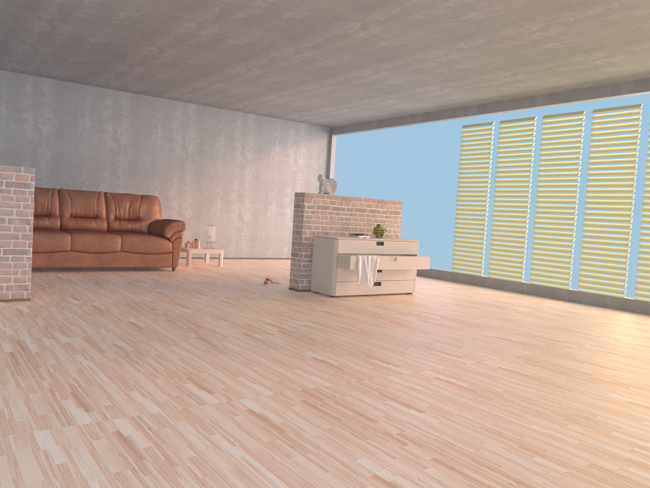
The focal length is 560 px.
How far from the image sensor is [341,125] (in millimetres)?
10171

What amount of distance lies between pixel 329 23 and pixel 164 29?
1607 mm

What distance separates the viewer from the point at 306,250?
237 inches

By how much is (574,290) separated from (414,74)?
3.10 meters

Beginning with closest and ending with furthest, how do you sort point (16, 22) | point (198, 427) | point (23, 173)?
1. point (198, 427)
2. point (23, 173)
3. point (16, 22)

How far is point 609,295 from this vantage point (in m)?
6.20

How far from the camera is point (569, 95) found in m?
6.64

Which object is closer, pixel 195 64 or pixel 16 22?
pixel 16 22

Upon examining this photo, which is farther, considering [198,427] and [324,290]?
[324,290]

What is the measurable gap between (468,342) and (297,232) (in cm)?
261

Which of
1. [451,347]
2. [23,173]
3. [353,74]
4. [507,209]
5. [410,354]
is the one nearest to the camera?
[410,354]

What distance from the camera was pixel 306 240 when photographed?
6005mm

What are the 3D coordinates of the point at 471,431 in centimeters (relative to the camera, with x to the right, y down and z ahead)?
(59, 75, 225)

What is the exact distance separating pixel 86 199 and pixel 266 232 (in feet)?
11.2

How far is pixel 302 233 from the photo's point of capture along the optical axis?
5.97 m

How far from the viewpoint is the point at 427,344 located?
3.79m

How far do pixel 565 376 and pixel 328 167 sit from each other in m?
7.78

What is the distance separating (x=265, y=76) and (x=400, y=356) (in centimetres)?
454

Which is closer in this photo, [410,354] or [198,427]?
[198,427]

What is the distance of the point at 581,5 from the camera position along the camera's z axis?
4.12 meters

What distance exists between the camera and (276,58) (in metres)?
6.02

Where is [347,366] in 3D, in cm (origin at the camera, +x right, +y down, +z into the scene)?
(12, 68, 311)

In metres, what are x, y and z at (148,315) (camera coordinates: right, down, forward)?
(-1.32, 0.53, 4.21)
